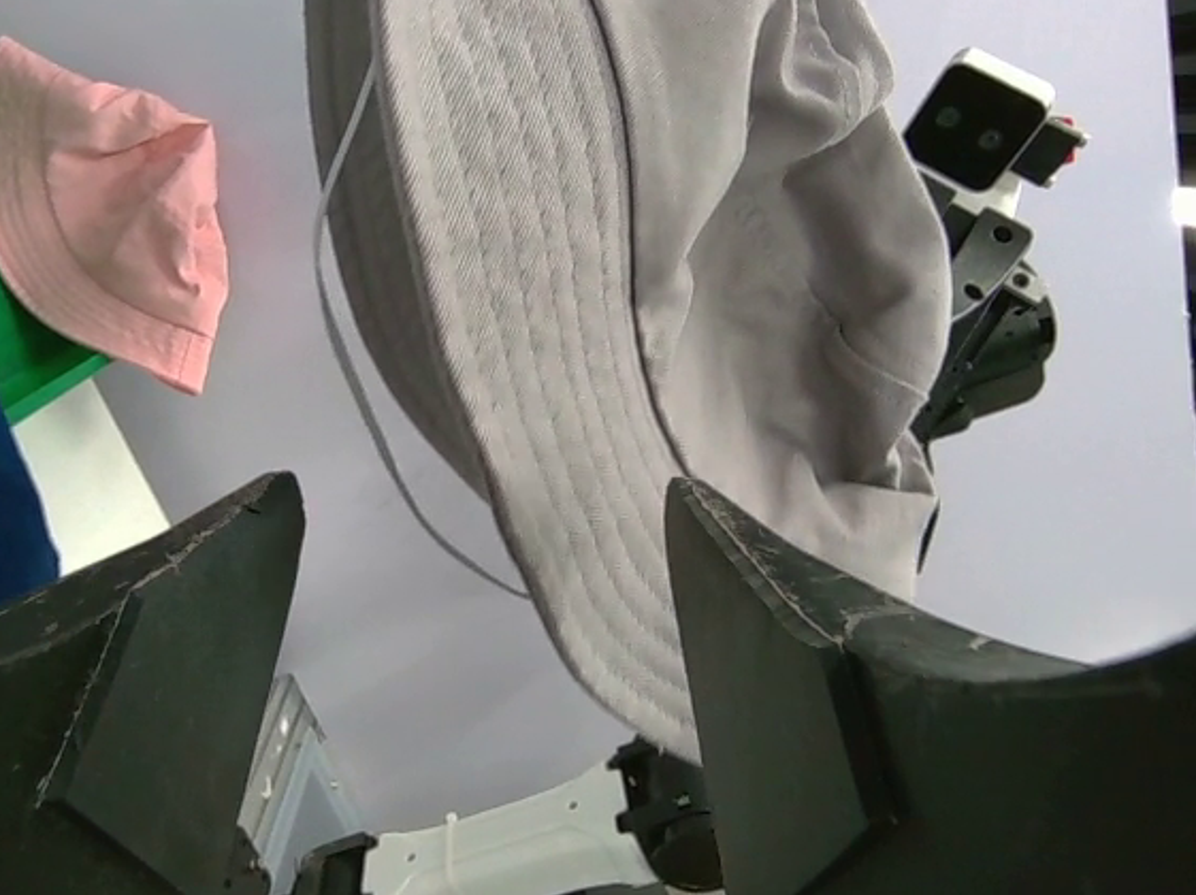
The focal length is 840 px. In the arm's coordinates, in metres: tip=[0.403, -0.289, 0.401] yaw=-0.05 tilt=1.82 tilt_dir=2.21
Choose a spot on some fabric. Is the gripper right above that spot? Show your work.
Fabric: pixel (638, 233)
Going straight down, the gripper lands at: (480, 494)
Gap right in the picture ~ -0.031 m (as if seen from straight overhead; perspective puts the point's pixel right of the landing spot)
Gap up in the picture ~ 0.022 m
Picture right, in the arm's axes = (cos(yaw), sin(yaw)) = (cos(-0.05), sin(-0.05)) = (0.999, -0.050)
Picture up, in the arm's axes = (-sin(yaw), cos(yaw)) = (0.050, 0.999)
Move = gap right * picture right + gap up * picture up = -0.031 * (0.999, -0.050) + 0.022 * (0.050, 0.999) = (-0.030, 0.024) m
Goal = tip + move = (0.403, -0.289) + (-0.030, 0.024) = (0.373, -0.265) m
Length of the move = sqrt((-0.030)**2 + 0.024**2) = 0.038 m
Lined up (within 0.02 m)? 0.038 >= 0.02, so no
